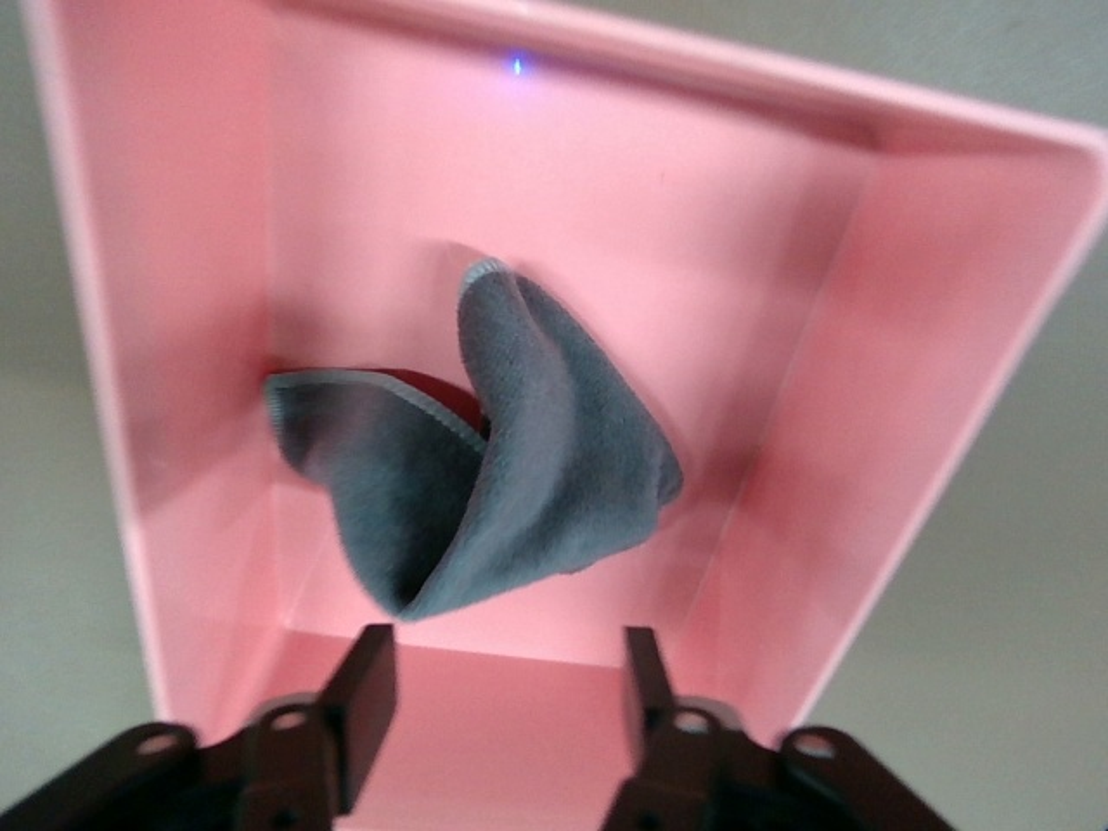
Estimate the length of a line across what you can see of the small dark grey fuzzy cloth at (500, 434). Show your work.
Physical span: about 12.5 cm
Endpoints: (338, 523), (616, 371)
Span in pixels = sqrt((616 - 338)^2 + (523 - 371)^2) = 317 px
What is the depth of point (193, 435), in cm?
22.7
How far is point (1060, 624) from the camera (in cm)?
37.9
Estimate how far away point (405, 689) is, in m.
0.348
